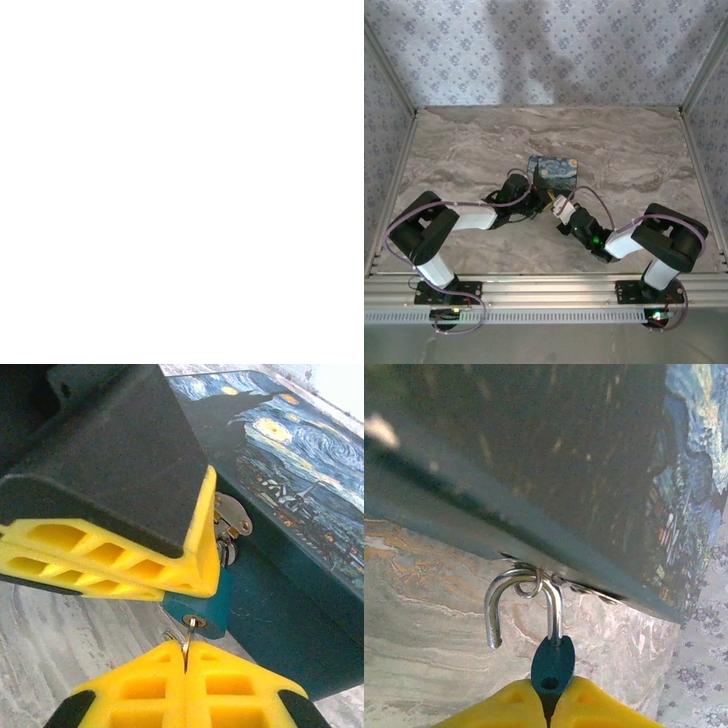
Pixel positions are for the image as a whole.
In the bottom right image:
Q: For the fingers to point straight at the small teal padlock at (553, 662), how much horizontal and vertical travel is needed?
A: 0.2 centimetres right, then 1.2 centimetres up
Q: Tell me the distance from the viewpoint to the small teal padlock at (553, 662).
A: 9.0 centimetres
